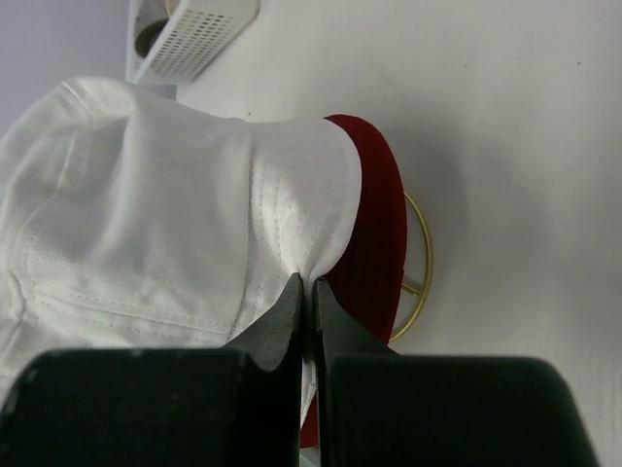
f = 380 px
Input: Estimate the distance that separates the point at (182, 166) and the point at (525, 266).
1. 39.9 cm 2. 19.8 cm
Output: 2
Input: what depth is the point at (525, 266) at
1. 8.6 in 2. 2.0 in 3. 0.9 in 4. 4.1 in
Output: 1
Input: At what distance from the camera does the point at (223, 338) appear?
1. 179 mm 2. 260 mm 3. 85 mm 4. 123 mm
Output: 1
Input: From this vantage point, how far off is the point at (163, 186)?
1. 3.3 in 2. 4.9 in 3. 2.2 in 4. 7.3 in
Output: 4
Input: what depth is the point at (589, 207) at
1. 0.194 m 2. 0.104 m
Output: 1
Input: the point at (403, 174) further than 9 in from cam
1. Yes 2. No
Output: 1
